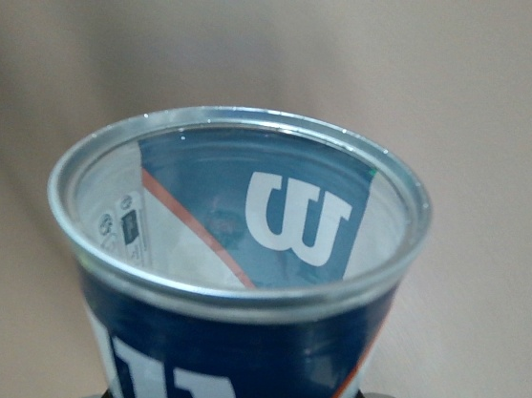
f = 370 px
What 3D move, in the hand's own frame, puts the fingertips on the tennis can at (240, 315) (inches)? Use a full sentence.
For the tool tip to get to the tennis can at (240, 315), move it 0.2 inches to the right, 2.0 inches up and 3.0 inches back.
